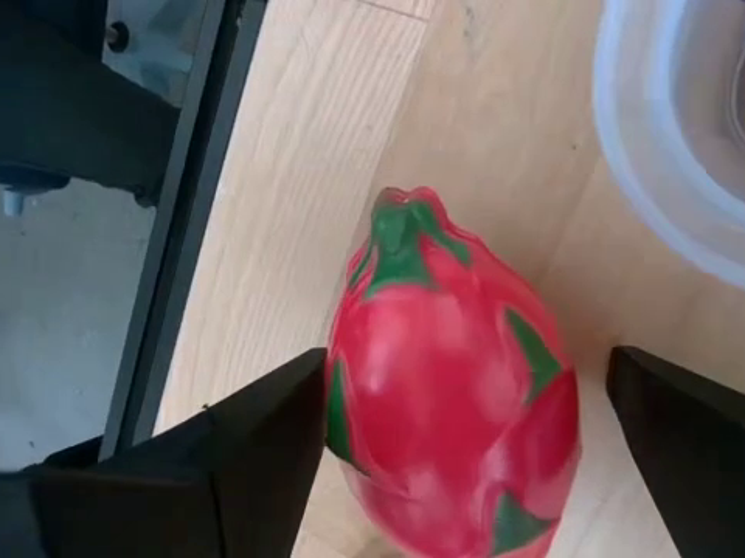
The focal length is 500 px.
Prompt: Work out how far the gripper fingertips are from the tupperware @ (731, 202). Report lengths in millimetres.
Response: Approximately 61 millimetres

